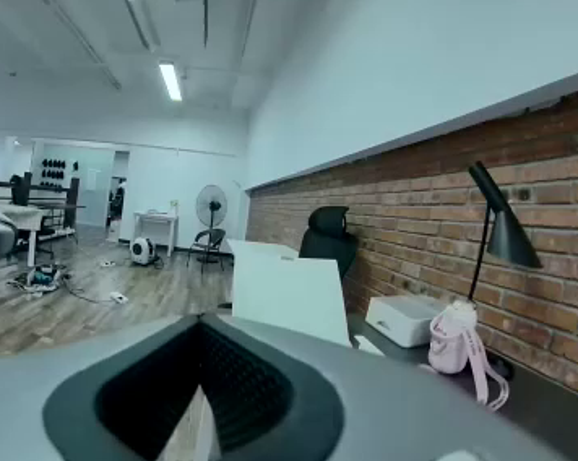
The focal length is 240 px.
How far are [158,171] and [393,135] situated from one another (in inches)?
170.31

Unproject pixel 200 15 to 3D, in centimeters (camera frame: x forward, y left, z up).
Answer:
(165.7, 67.1, 200.6)

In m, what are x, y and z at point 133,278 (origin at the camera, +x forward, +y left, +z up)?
(2.646, 1.873, -0.672)

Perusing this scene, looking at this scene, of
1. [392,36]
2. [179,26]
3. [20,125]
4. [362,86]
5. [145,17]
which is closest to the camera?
[392,36]

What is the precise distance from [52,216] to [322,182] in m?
4.120

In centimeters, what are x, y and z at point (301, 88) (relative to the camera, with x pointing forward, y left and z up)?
(205.2, -17.6, 125.9)

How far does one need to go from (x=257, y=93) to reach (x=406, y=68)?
3.580 metres

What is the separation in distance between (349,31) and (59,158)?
5.517 m

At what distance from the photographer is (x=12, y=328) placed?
0.958m

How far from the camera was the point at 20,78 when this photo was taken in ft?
7.383

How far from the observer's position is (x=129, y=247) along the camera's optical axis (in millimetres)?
3950

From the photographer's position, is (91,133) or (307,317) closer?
(307,317)

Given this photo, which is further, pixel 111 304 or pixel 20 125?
pixel 20 125

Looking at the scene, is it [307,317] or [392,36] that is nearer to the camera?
[307,317]

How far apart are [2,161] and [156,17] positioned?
4589 mm

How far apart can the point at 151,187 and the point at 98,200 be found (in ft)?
4.113

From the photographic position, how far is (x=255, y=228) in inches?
162.03

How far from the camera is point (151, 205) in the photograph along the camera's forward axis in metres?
4.153

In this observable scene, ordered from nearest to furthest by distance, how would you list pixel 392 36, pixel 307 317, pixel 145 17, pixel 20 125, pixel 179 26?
pixel 307 317 < pixel 392 36 < pixel 145 17 < pixel 179 26 < pixel 20 125

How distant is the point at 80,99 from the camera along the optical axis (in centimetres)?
305.6

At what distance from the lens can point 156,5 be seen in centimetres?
141.8

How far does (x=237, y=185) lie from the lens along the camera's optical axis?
4.685 m

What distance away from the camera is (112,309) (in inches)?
71.14
